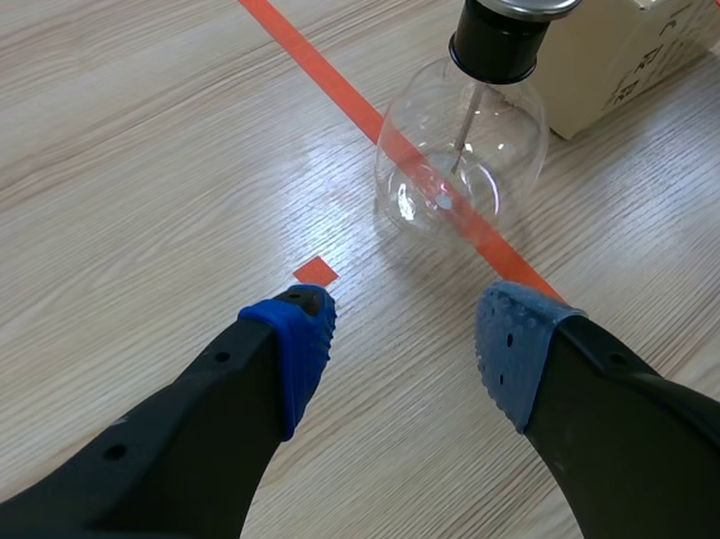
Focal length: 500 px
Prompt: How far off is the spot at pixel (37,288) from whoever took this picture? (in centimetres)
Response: 29.5 centimetres

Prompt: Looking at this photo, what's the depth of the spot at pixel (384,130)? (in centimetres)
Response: 27.3 centimetres

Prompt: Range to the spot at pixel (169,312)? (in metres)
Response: 0.290 metres

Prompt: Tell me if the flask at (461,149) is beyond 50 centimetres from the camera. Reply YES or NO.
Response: NO

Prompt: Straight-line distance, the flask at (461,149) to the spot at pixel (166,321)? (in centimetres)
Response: 19.0 centimetres

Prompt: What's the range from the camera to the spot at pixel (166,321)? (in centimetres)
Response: 28.8 centimetres

